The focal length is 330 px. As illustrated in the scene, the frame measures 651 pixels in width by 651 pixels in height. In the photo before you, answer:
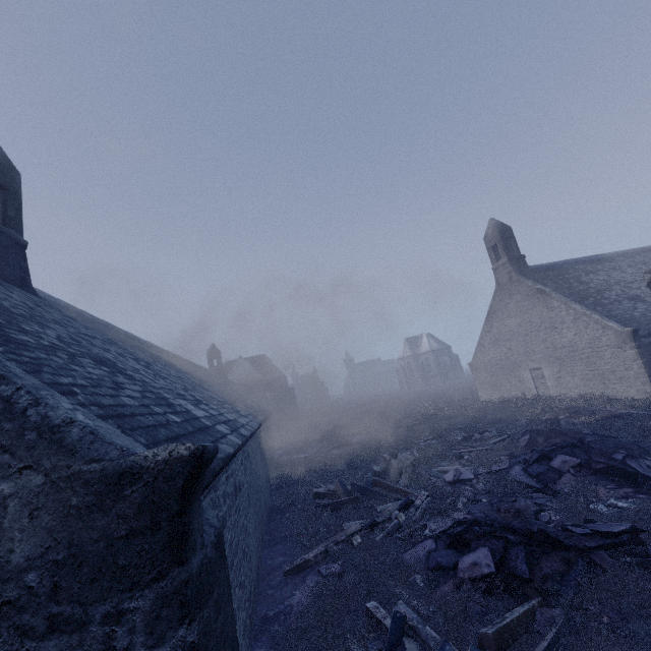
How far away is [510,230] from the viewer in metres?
23.3

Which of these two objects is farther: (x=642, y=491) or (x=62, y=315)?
(x=62, y=315)

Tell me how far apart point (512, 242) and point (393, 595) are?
2403 centimetres

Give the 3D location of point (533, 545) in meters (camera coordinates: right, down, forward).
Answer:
(3.15, 3.34, 4.93)

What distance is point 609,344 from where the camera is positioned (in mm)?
16531

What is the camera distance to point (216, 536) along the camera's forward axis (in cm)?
281

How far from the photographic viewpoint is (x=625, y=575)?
422 cm

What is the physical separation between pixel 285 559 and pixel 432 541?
3631mm

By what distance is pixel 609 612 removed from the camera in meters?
3.82

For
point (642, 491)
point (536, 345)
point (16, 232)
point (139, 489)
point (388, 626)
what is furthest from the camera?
point (536, 345)

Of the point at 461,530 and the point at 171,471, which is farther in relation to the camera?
the point at 461,530

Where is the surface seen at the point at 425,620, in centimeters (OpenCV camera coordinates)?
(129, 382, 421)

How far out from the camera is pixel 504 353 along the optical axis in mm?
24484

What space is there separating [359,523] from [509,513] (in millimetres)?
3030

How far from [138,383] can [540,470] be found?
9.55 meters

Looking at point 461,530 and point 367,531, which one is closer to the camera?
point 461,530

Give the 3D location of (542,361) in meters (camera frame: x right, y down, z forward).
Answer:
(14.18, 2.36, 21.25)

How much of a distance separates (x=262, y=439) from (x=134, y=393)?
10586mm

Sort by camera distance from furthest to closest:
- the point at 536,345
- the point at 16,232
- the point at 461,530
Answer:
the point at 536,345
the point at 16,232
the point at 461,530

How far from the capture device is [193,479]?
210 cm

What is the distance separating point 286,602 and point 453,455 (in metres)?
8.41

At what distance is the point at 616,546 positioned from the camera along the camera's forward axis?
4797mm

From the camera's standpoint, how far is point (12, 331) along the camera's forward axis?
4.38 metres
